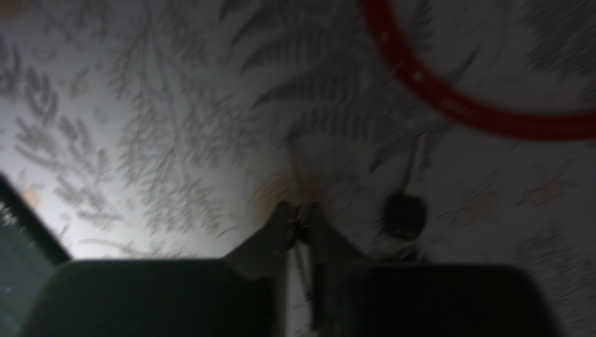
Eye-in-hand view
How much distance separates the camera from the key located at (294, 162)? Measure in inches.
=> around 6.1 inches
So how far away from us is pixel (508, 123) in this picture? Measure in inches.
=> around 5.5 inches
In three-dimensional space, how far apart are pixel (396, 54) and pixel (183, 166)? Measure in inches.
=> around 4.6 inches
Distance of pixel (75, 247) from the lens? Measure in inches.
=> around 6.4 inches
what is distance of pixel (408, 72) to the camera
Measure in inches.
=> around 5.5 inches
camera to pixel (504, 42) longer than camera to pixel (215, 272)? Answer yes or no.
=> yes
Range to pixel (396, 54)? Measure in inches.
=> around 5.4 inches
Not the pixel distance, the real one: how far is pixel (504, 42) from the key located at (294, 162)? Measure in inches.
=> around 4.6 inches
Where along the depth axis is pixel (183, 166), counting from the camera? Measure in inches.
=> around 6.1 inches
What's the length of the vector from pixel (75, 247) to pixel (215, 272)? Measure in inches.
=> around 6.9 inches
